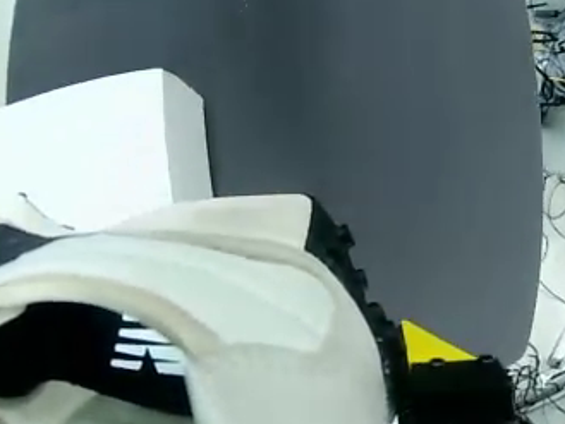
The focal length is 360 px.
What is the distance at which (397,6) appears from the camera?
1.136 feet

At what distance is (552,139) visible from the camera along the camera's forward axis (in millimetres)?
902

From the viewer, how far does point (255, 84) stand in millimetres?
367

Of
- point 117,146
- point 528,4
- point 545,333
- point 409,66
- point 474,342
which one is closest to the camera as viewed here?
point 117,146

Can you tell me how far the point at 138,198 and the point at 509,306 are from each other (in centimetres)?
45.3

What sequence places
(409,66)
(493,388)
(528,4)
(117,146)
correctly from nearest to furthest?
(493,388)
(117,146)
(409,66)
(528,4)

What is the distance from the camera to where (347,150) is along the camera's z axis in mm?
376

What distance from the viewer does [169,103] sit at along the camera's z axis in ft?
0.81

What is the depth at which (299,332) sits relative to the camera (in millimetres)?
79

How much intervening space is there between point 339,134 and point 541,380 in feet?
5.49

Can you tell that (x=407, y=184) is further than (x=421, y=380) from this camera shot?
Yes

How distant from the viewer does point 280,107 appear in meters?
0.37

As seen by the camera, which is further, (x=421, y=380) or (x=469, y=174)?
(x=469, y=174)

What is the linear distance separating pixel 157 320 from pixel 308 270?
4.2 centimetres

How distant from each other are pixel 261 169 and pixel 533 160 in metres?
0.33

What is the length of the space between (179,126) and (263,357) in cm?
23.6

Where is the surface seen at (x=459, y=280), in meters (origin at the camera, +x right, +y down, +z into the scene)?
(0.212, 0.087, 0.398)

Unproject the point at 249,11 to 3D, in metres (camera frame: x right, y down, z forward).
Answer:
(-0.045, -0.216, 0.353)

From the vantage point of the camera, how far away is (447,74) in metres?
0.36

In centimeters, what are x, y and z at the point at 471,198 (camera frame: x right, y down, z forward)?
(21.9, -1.5, 38.1)

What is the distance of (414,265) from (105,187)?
0.33 m

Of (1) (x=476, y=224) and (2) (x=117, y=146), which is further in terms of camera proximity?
(1) (x=476, y=224)

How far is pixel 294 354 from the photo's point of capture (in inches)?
2.92
